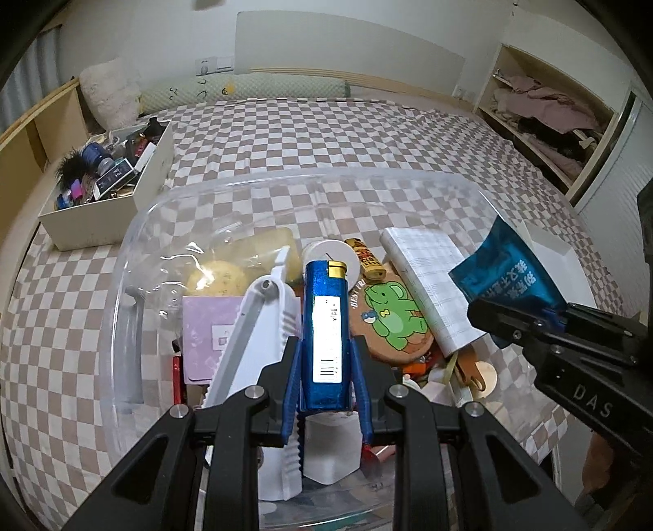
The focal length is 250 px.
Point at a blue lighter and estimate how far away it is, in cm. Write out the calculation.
Pixel: (325, 338)
Opposite edges: (302, 336), (348, 336)
Span in the image = 348 - 302 = 46 px
Actual span: about 2.3 cm
Depth = focal length * actual span / span in the image = 250 * 2.3 / 46 = 12.5 cm
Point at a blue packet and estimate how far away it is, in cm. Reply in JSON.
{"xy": [504, 271], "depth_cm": 11.1}
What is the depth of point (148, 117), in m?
0.640
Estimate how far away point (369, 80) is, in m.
0.929
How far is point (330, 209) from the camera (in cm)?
24.1
